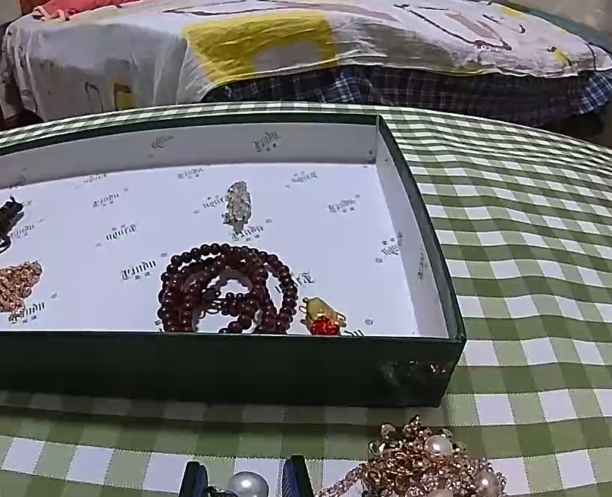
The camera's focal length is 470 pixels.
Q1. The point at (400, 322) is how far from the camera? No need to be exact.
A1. roughly 192 mm

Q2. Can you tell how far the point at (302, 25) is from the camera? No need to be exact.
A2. roughly 592 mm

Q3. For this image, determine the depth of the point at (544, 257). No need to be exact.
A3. roughly 240 mm

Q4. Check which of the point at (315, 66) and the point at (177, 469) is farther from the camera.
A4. the point at (315, 66)

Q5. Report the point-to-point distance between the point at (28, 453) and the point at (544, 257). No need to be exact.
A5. roughly 268 mm

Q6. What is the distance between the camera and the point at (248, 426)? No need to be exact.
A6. roughly 149 mm

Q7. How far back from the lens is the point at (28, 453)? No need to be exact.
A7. roughly 134 mm

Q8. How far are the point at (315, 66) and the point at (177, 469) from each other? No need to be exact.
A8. roughly 591 mm

